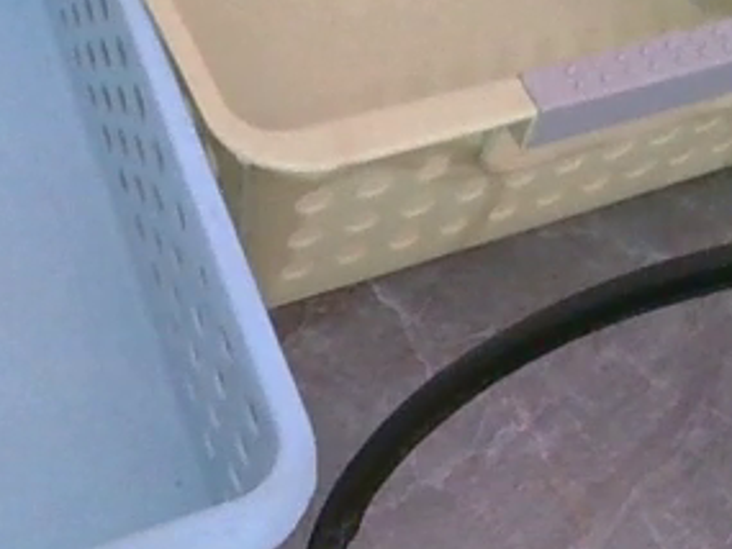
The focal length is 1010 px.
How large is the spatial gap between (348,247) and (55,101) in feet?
0.350

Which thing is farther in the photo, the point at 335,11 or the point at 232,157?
the point at 335,11

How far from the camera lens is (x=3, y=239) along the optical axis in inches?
10.52

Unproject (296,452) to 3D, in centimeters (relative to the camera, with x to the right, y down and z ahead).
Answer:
(-1.1, 2.9, 16.3)

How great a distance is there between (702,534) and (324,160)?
14.2 centimetres

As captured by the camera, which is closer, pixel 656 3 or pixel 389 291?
pixel 389 291

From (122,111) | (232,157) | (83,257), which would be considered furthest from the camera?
(83,257)

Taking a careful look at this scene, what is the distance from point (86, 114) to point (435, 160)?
0.382ft

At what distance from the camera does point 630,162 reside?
279mm

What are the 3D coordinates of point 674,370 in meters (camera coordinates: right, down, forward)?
(0.084, 0.026, 0.280)

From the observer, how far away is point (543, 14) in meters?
0.338

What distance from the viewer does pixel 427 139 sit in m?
0.200

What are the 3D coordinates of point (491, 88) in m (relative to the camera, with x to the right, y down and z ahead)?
(0.025, -0.038, 0.208)

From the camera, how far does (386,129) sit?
0.199 meters

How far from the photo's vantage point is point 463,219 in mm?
265

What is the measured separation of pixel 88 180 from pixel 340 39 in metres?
0.093

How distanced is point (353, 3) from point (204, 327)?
0.533 ft

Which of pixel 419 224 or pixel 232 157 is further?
pixel 419 224

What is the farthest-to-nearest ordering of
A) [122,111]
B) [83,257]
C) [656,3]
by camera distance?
[656,3] → [83,257] → [122,111]

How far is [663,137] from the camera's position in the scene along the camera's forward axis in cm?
27.4

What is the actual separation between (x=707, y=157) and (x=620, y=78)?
9.8cm

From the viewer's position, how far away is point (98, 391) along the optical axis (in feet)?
0.817

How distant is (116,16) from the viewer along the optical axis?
21.8cm
